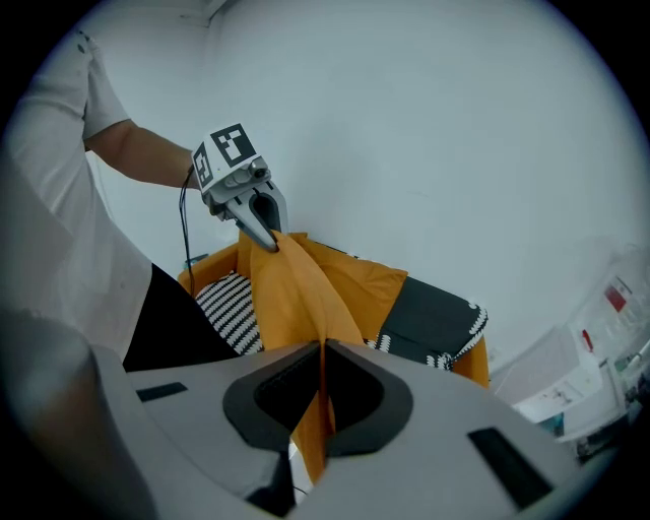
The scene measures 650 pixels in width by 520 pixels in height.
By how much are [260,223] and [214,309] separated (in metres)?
0.894

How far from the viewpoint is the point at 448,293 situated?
2.073ft

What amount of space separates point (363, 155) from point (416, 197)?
0.948 feet

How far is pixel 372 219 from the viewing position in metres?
0.699

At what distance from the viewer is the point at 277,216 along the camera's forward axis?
0.251 meters

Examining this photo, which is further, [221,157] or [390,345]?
[390,345]

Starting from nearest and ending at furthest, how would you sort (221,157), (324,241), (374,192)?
(221,157) < (374,192) < (324,241)

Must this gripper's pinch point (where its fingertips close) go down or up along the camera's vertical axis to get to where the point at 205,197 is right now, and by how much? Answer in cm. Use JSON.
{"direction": "up", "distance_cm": 15.4}

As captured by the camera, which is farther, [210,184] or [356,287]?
[356,287]

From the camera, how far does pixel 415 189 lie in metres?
0.533

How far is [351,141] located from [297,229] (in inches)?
23.89

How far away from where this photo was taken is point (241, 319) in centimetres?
76.7

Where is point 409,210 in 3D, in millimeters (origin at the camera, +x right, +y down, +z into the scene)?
(361, -217, 587)

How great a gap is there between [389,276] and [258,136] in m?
1.130

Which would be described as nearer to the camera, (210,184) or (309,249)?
(210,184)

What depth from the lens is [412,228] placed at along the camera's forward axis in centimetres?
61.4

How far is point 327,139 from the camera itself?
0.611 meters

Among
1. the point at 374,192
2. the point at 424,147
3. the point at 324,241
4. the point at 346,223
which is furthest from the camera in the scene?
the point at 324,241

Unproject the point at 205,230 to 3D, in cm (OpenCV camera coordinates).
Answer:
(-125.5, -33.3, 135.8)

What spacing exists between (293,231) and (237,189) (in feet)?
2.731

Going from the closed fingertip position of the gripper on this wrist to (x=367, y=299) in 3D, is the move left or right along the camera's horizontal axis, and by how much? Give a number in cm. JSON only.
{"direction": "right", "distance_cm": 19.1}

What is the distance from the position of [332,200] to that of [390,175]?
0.311 m

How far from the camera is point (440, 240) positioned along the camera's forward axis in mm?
568

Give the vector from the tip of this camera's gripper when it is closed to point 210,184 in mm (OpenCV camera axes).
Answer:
(-154, -162, 66)

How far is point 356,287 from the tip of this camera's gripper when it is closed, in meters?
0.579

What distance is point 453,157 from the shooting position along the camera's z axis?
39.8cm

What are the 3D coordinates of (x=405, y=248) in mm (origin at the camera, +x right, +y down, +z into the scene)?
(381, -63, 673)
